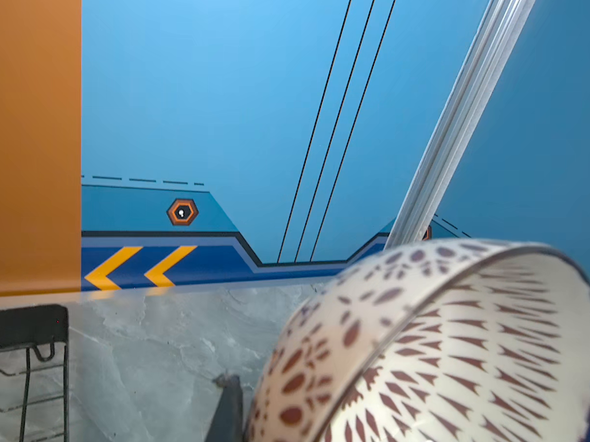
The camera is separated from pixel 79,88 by 34.3 centimeters.
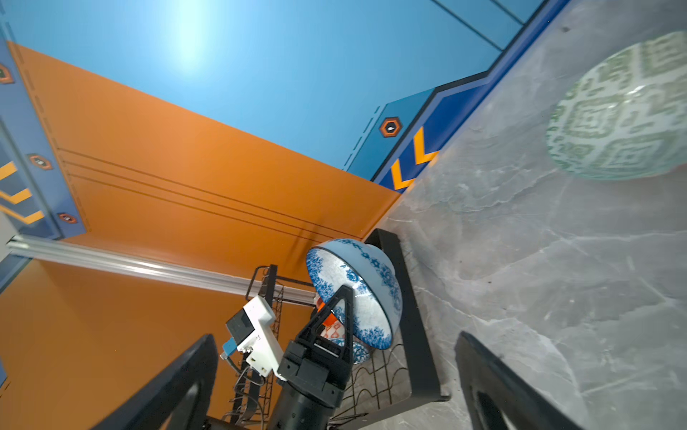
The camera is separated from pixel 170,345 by 74.3 centimeters.
